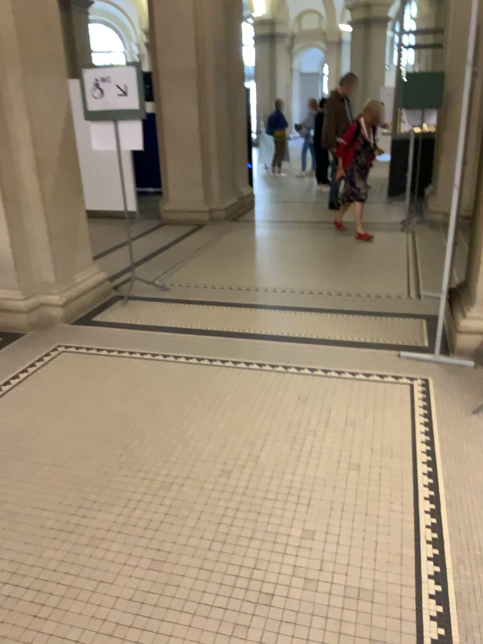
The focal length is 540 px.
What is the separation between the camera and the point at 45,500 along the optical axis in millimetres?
2195

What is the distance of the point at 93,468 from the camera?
2383 millimetres

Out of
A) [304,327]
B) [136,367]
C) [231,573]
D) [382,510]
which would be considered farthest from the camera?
[304,327]

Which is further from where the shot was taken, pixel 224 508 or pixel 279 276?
pixel 279 276

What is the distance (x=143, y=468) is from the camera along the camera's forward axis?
237 cm

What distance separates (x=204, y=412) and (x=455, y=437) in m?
1.22

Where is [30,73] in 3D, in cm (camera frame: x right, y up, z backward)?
(-144, 168, -368)

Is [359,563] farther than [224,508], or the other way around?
[224,508]

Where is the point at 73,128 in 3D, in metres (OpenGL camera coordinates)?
(-1.30, 1.47, -4.14)

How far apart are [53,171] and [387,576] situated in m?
3.44

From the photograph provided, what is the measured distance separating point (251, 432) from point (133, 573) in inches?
36.9

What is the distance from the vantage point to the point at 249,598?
1.72 meters

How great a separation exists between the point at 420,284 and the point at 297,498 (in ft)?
9.43

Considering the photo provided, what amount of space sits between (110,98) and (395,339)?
2.78 m

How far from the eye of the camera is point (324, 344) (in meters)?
3.59

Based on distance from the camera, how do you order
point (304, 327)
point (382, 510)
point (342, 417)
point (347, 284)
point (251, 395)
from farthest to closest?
point (347, 284) > point (304, 327) > point (251, 395) > point (342, 417) > point (382, 510)

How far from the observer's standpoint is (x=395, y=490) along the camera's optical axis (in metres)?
2.18

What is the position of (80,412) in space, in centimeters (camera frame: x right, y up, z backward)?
(-85, -48, -283)

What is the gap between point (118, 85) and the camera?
4.11 m

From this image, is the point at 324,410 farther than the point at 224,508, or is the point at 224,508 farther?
the point at 324,410

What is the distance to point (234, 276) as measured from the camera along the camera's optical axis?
495 centimetres

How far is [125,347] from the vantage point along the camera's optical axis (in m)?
3.63

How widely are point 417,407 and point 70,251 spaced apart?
9.36 feet
